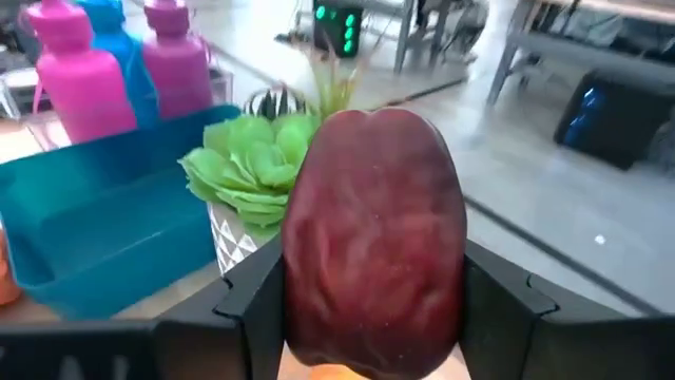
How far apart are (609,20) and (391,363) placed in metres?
3.086

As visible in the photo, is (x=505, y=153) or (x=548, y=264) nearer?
(x=548, y=264)

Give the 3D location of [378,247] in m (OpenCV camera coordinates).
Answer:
(0.010, 0.014, 0.080)

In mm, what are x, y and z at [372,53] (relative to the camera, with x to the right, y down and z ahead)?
(390, -1419, 3614)

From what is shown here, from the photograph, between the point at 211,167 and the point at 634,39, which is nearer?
the point at 211,167

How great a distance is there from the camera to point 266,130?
8.89 inches

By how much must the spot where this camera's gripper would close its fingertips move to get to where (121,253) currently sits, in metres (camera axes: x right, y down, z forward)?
(-0.169, 0.030, 0.143)

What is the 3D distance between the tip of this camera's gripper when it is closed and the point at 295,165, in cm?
10.6

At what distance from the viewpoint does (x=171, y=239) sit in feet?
0.909

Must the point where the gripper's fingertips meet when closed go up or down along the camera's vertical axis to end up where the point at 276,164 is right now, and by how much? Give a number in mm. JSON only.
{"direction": "up", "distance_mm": 33}

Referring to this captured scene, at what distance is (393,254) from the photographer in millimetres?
79

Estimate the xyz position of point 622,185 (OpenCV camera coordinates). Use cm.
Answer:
(168.3, -1.6, 199.5)

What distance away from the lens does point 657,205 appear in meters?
1.851

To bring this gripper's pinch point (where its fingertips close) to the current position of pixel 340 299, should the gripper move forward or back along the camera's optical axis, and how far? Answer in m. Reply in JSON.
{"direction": "back", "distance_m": 0.029}

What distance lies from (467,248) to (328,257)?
0.125 feet

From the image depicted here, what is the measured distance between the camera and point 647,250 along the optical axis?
1.578 m

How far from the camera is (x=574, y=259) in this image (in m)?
1.514

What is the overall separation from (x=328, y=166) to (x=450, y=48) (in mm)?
4013

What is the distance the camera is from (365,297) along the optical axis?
79 millimetres

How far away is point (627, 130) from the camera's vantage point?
2110 millimetres

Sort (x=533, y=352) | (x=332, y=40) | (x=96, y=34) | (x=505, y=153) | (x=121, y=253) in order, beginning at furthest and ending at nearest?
(x=332, y=40) → (x=505, y=153) → (x=96, y=34) → (x=121, y=253) → (x=533, y=352)

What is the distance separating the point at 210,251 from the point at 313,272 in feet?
0.879

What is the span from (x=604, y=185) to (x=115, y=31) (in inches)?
95.56

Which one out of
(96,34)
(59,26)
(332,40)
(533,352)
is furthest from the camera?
(332,40)

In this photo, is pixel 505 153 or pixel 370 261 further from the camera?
pixel 505 153

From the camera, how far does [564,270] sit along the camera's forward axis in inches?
57.44
